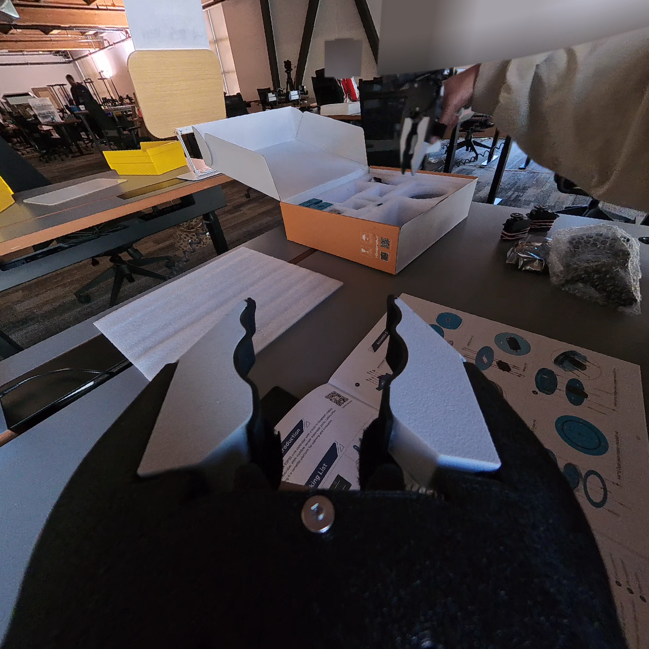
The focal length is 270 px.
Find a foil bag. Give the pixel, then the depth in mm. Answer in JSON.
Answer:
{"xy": [526, 251], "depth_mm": 468}

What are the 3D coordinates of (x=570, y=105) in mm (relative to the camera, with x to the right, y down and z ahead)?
(322, -286, 356)

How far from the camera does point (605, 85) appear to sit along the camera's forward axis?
32.6 centimetres

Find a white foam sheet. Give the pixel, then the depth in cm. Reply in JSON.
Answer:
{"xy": [217, 309], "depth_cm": 44.8}

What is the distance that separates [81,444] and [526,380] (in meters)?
0.493

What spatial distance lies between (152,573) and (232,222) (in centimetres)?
310.9

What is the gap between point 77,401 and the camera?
33.5cm

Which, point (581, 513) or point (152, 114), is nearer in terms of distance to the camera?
point (581, 513)

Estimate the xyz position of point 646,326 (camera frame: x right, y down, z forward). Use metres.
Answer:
(0.416, 0.003, 0.352)

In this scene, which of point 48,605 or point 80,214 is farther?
point 80,214

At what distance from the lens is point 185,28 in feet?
2.948

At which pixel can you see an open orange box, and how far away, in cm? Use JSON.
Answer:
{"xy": [337, 235], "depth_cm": 52.0}

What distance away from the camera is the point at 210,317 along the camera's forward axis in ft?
1.414

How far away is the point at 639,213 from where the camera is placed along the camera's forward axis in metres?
2.019

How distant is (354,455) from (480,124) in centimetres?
460.5

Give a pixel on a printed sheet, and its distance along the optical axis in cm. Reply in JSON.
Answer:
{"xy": [526, 368], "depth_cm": 31.7}

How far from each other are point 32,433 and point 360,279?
0.476 metres

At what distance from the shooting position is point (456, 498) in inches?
2.22

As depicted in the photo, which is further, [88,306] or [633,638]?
[88,306]

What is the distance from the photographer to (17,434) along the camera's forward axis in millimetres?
320

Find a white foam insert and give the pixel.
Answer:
(379, 196)

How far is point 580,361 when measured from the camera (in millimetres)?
320
